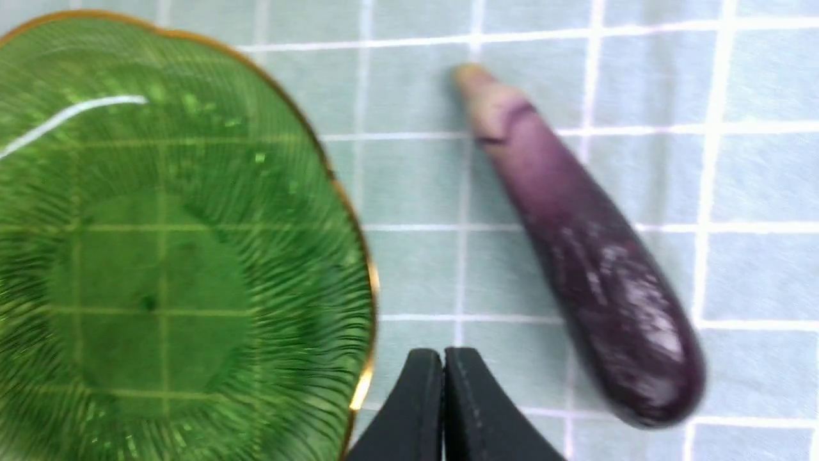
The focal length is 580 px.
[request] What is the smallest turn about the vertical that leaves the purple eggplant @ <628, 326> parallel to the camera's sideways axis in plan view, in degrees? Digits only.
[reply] 63
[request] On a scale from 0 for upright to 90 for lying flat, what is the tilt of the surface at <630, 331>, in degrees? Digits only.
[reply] 84
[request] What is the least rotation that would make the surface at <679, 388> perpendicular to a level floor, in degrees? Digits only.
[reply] 70
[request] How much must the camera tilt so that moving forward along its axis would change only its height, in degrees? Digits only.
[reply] 13
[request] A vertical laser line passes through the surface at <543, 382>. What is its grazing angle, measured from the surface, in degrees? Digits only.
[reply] 90
